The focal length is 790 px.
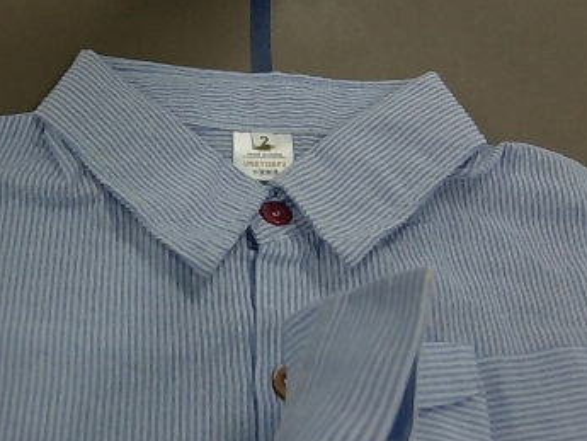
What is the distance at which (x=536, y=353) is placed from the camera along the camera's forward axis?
31.5cm

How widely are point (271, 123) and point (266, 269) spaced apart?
7.0 cm

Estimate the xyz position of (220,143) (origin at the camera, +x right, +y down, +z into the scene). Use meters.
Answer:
(-0.030, -0.031, 0.318)

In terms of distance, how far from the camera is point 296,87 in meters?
0.347

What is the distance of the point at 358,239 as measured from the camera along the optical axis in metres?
0.314

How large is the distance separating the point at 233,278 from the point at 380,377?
102 mm

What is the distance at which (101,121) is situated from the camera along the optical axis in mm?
305

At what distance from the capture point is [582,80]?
41.3 cm

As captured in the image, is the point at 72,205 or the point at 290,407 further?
the point at 72,205

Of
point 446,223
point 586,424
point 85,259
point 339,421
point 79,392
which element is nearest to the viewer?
point 339,421

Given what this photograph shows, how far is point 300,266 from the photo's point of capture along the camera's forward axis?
0.985 ft

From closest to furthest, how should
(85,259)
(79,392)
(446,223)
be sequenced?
(79,392) → (85,259) → (446,223)

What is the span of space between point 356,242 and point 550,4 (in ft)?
0.691

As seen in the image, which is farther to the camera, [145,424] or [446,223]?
[446,223]

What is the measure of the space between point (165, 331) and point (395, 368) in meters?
0.098

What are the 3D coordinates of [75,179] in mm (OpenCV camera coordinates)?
(-82, -15, 288)

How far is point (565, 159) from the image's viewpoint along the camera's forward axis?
1.236 ft

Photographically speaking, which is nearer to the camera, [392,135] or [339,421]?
[339,421]

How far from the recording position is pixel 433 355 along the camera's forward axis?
0.298 metres

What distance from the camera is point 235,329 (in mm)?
278

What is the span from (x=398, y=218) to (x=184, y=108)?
98mm

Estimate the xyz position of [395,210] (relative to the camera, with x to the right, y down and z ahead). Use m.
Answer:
(0.041, -0.004, 0.326)

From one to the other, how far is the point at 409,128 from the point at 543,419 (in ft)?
0.421
